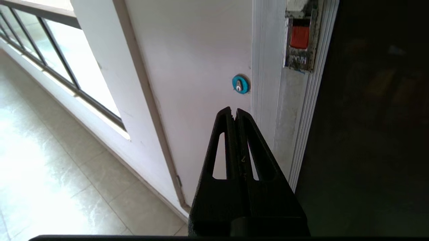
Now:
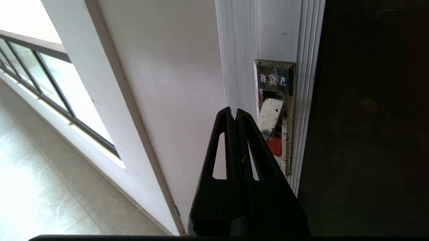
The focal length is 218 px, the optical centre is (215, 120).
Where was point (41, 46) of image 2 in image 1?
[46, 11]
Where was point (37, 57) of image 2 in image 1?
[43, 24]
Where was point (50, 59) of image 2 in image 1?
[57, 28]
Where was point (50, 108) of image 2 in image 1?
[55, 80]
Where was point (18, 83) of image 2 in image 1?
[22, 54]
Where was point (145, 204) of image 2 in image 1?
[147, 175]
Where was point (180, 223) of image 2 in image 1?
[181, 193]
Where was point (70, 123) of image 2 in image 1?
[75, 95]
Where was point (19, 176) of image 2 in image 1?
[25, 145]
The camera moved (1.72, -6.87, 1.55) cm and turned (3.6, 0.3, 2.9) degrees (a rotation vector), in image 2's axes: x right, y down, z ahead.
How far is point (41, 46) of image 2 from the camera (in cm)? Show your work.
In image 1: (46, 11)
Lens distortion: small
With the camera's turn undone = (46, 11) rotated by (-3.6, -0.3, -2.9) degrees = (44, 36)
Shift in y = 36 − 46 = -10 px
Pixels from centre = 36 − 120 = -84 px
Depth = (focal length × move down − pixels from centre × move ahead) ÷ shift = (218 × (-6.87) − (-84) × 1.55) ÷ (-10) = (-1497.66 − (-130.2)) ÷ (-10) = -1367.46 ÷ (-10) = 136.7 cm
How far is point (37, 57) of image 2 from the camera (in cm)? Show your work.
In image 1: (43, 24)
Lens distortion: small
With the camera's turn undone = (43, 24) rotated by (-3.6, -0.3, -2.9) degrees = (41, 48)
Shift in y = 48 − 57 = -9 px, too small to triangulate
Depth by eye ≈ 176.2 cm
